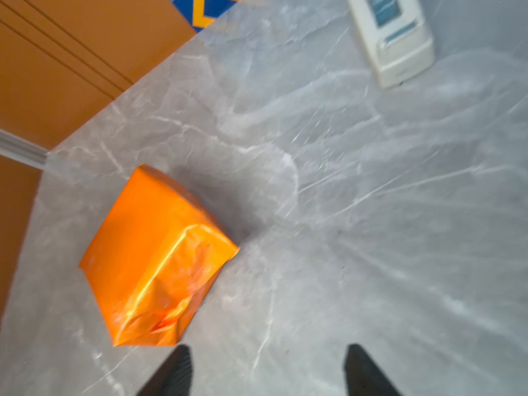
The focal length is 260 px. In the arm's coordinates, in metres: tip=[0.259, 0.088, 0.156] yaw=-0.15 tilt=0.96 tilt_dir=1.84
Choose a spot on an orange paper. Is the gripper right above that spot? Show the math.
Orange paper: pixel (161, 247)
Spot straight below the gripper: (361, 339)
Gap right in the picture: about -0.158 m
Gap up in the picture: about 0.072 m
Picture right, in the arm's axes = (cos(yaw), sin(yaw)) = (cos(-0.15), sin(-0.15)) = (0.989, -0.149)
Picture up, in the arm's axes = (-sin(yaw), cos(yaw)) = (0.149, 0.989)
Move = gap right * picture right + gap up * picture up = -0.158 * (0.989, -0.149) + 0.072 * (0.149, 0.989) = (-0.146, 0.095) m
New position = tip + move = (0.259, 0.088) + (-0.146, 0.095) = (0.113, 0.183) m
Length of the move = sqrt((-0.146)^2 + 0.095^2) = 0.174 m
Lined up (within 0.02 m)? 0.174 >= 0.02, so no
